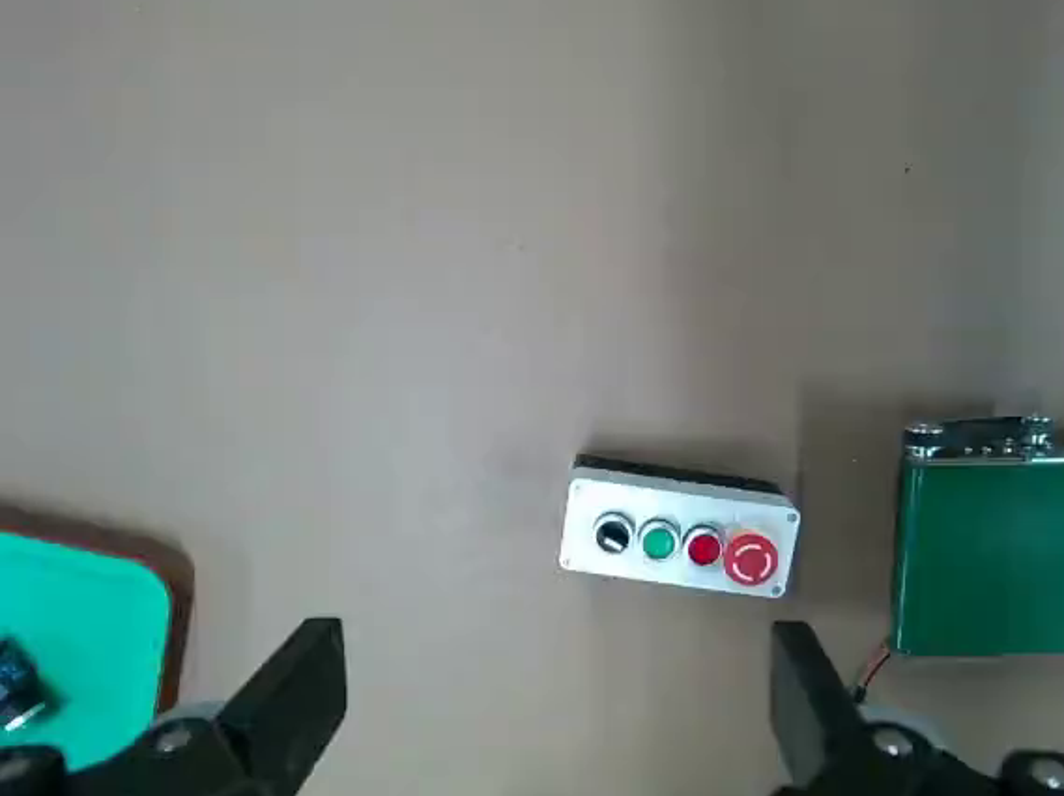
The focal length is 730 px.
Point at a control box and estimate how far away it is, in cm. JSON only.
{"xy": [642, 522], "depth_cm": 52.9}
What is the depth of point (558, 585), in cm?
61.1
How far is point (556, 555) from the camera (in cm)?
60.6
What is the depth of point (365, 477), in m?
0.59
